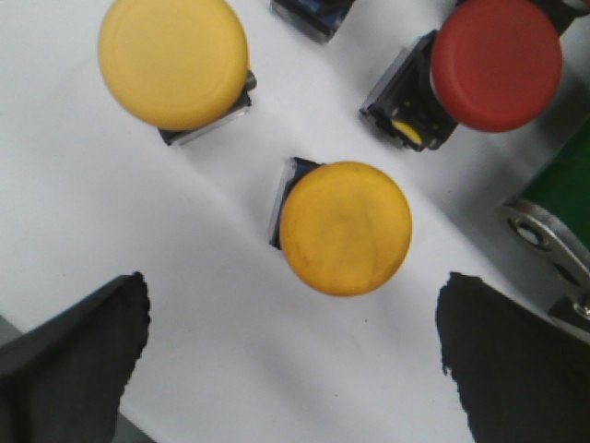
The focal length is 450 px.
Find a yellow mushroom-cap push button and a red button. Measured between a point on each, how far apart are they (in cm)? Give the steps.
Yellow mushroom-cap push button: at (172, 55), depth ≈ 11.5 cm
Red button: at (496, 60), depth ≈ 12.7 cm
Gap across the image ≈ 8.7 cm
Depth gap = 12.7 - 11.5 = 1.2 cm
Straight-line distance = √(gap across the image² + depth gap²) = √(8.7² + 1.2²) = 8.8 cm
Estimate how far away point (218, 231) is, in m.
0.194
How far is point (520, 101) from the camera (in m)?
0.129
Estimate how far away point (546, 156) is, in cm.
21.2
